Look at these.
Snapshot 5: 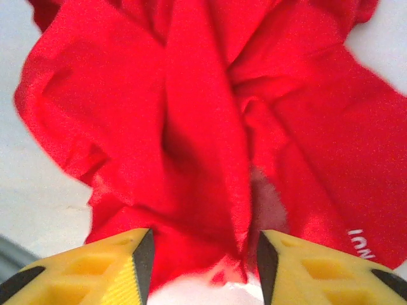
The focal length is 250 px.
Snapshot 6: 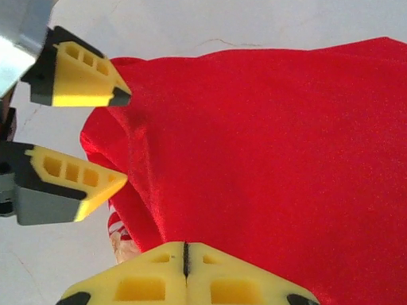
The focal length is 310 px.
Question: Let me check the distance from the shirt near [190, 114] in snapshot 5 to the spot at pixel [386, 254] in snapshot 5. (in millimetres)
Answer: 151 mm.

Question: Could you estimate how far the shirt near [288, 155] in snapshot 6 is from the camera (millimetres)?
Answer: 250 mm.

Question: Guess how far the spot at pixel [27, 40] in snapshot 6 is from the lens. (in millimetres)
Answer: 123 mm.

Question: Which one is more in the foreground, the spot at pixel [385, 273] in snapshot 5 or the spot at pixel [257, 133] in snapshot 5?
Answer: The spot at pixel [385, 273] in snapshot 5.

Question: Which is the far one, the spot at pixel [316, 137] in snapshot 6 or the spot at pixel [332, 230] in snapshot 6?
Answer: The spot at pixel [316, 137] in snapshot 6.

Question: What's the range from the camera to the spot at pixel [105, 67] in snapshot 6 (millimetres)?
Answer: 224 mm.

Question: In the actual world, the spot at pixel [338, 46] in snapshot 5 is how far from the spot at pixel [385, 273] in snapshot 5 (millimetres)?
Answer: 158 mm.

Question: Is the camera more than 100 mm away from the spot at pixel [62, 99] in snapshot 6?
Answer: Yes.

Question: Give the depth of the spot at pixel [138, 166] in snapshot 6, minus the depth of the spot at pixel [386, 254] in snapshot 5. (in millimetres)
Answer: 127 mm.

